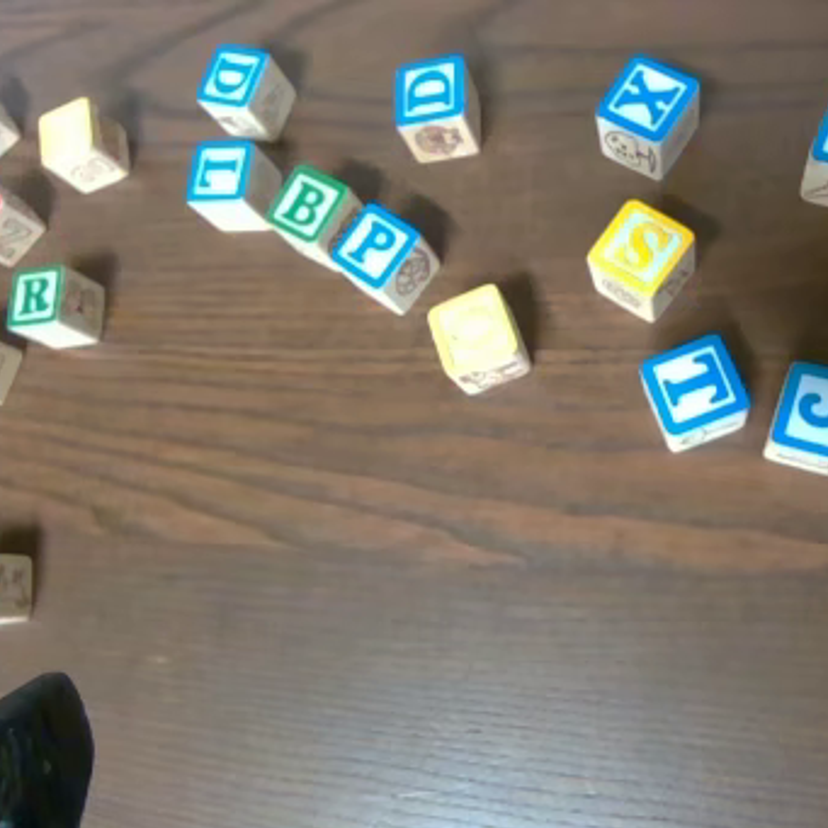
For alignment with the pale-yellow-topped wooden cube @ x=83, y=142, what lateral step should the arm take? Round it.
Something like 19 cm to the left.

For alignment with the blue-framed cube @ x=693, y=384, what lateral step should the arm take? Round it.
Something like 8 cm to the right.

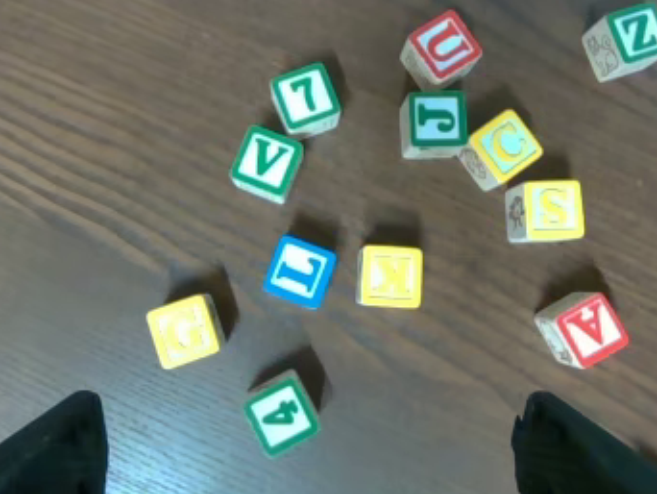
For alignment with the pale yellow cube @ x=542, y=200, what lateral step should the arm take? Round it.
Something like 12 cm to the right.

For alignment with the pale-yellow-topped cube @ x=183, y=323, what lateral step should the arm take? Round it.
Something like 6 cm to the left.

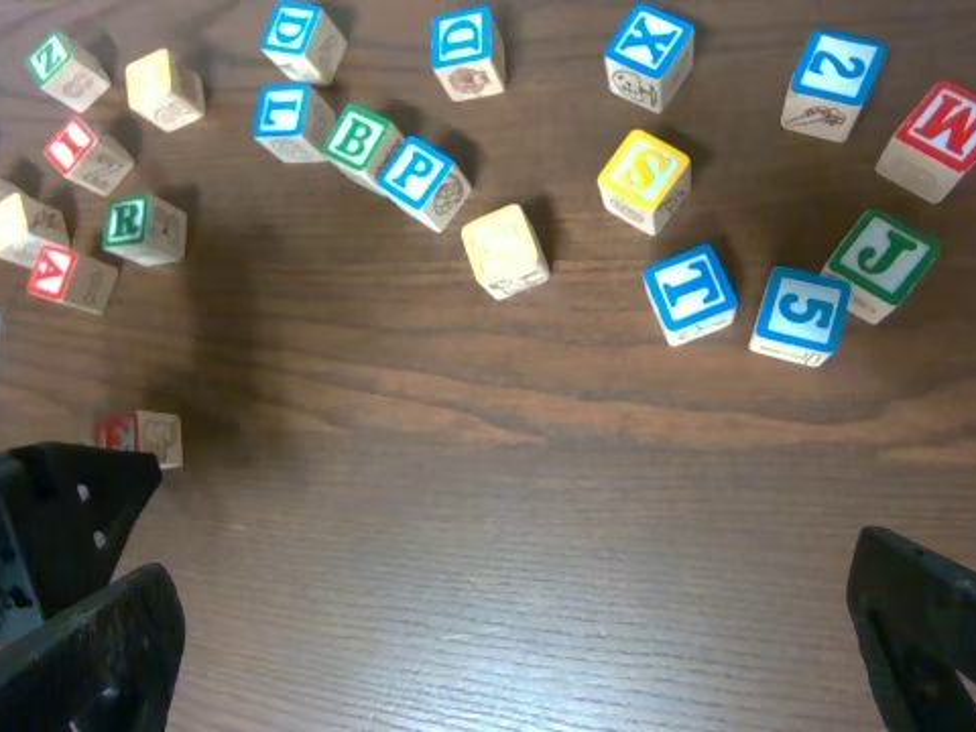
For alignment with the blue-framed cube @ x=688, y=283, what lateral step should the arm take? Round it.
Something like 8 cm to the right.

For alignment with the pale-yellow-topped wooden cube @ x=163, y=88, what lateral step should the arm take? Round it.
Something like 19 cm to the left.

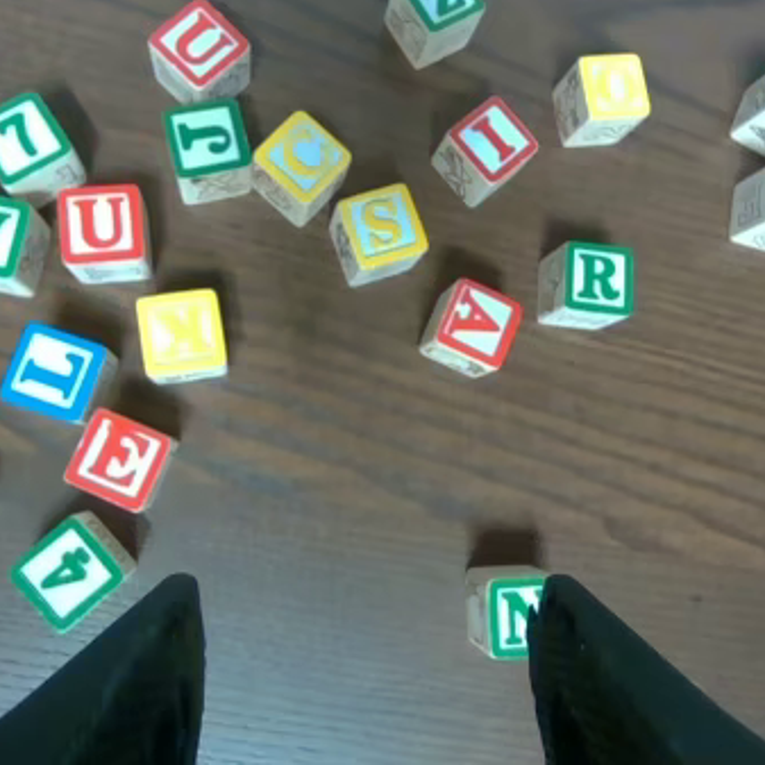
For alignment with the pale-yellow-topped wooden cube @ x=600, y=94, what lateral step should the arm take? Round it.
Something like 10 cm to the right.

